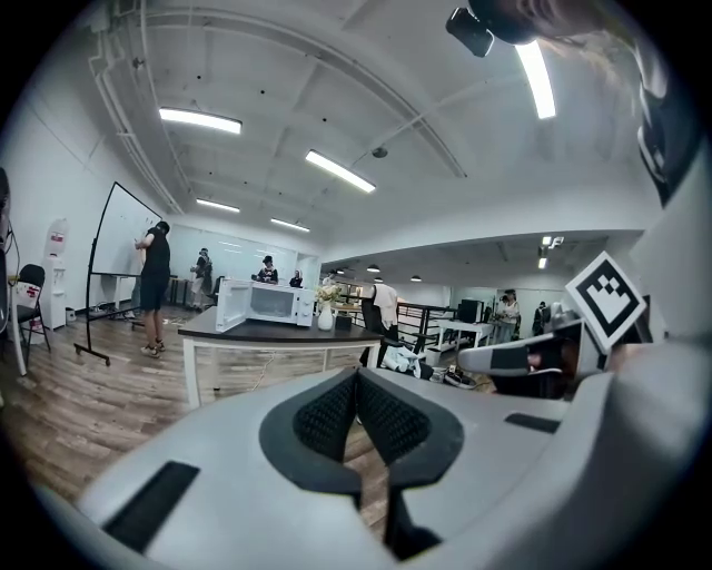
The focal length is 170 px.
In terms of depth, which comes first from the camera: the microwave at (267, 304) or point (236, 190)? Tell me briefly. The microwave at (267, 304) is closer.
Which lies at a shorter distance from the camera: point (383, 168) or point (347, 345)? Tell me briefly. point (347, 345)
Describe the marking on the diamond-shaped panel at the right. black-and-white blocky square marker
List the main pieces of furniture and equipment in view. whiteboard, tables, microwave, chair, vase, water dispenser
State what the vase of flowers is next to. The vase of flowers is next to the microwave on the table.
